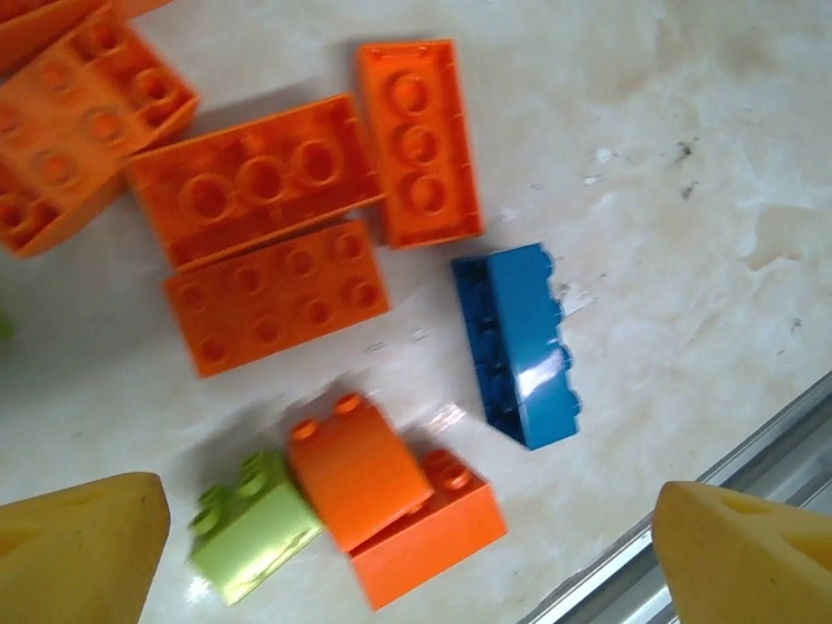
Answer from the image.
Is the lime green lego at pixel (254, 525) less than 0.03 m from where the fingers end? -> No.
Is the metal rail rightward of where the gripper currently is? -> Yes.
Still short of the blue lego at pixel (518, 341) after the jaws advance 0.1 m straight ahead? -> No.
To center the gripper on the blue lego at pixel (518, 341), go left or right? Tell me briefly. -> Right.
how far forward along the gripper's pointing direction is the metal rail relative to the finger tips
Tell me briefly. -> I'd say 0.122 m.
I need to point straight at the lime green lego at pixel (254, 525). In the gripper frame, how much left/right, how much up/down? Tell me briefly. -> Go 0.043 m left and 0.039 m down.
